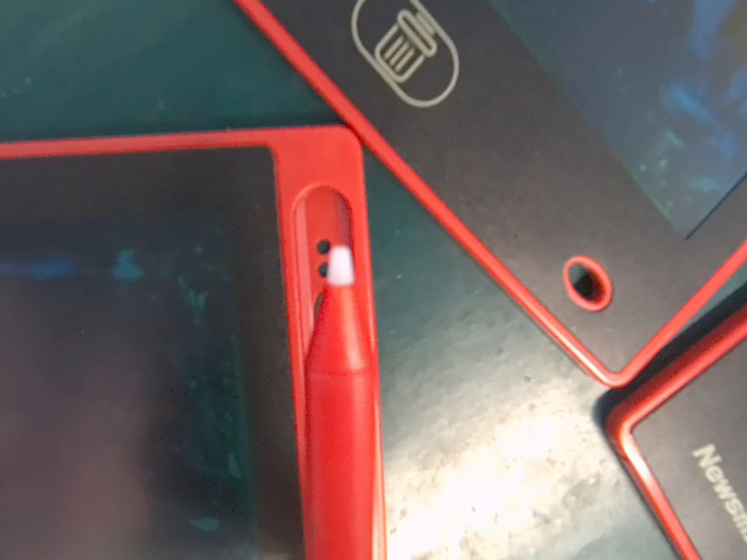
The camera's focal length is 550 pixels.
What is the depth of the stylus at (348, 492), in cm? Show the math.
Real span ≈ 1.0 cm
Opposite edges: (305, 492), (372, 492)
Span in pixels = 372 - 305 = 67 px
Depth = focal length × real span / span in pixels = 550 × 1.0 / 67 = 8.2 cm
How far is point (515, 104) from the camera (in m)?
0.098
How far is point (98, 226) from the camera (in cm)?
9.5
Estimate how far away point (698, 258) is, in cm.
10.6
